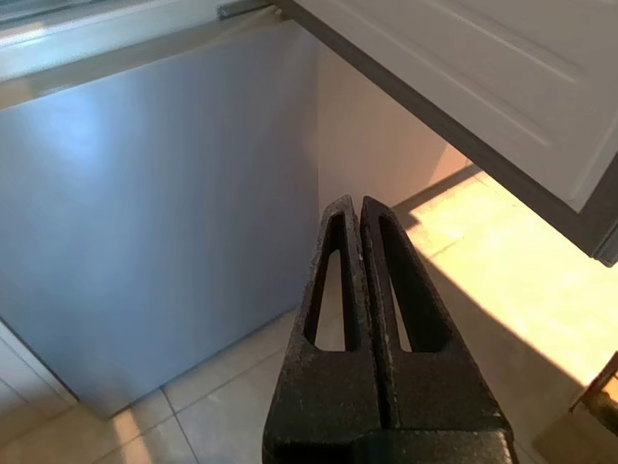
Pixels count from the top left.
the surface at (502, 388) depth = 109.6 cm
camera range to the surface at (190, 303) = 95.4 cm
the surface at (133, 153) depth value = 66.8 cm
